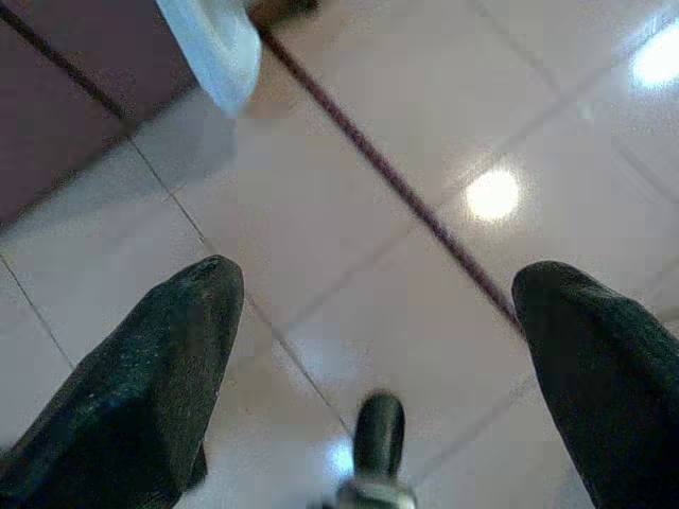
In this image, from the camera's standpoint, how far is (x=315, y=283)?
2.305 feet

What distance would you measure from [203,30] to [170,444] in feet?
1.755

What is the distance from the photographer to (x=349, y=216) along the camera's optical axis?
714 millimetres

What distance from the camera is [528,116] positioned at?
2.369 feet

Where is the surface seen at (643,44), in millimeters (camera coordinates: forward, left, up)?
(736, -528, 354)

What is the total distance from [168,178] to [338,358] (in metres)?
0.433

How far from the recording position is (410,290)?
2.242 feet

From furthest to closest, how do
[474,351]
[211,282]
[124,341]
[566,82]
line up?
[566,82]
[474,351]
[211,282]
[124,341]

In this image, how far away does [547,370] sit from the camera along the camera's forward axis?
0.090 metres

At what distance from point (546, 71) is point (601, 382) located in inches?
31.97

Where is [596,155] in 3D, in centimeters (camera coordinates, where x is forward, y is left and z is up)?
(70.1, -42.7, 15.4)

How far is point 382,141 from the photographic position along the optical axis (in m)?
0.728

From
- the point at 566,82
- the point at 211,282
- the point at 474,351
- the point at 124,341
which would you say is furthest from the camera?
the point at 566,82

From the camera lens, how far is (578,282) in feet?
0.279

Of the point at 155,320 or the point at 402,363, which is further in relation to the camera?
the point at 402,363

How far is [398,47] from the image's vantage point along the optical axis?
0.778 meters

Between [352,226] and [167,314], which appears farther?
[352,226]

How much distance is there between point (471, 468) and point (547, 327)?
644mm

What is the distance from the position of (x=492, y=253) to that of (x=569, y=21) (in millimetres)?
453

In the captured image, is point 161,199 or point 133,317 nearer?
point 133,317

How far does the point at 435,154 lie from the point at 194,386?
0.697 m

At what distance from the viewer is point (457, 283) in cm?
67.4

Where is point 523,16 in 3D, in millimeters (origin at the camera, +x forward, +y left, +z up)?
(771, -336, 421)
